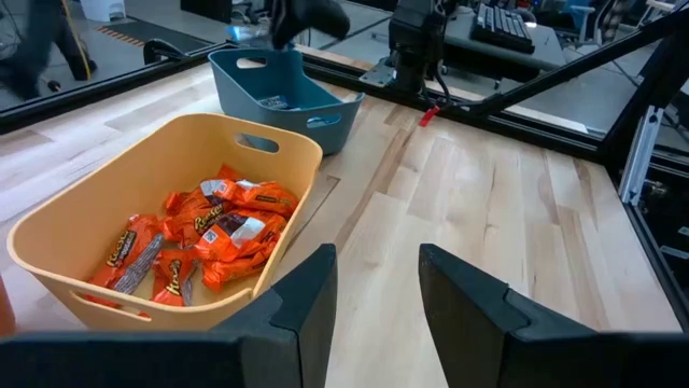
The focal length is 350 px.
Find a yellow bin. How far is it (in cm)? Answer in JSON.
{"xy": [62, 237], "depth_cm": 22.5}
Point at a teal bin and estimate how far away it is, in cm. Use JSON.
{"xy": [269, 95], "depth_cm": 55.1}
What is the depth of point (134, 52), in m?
2.901
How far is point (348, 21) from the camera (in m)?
0.385
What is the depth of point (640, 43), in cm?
47.6
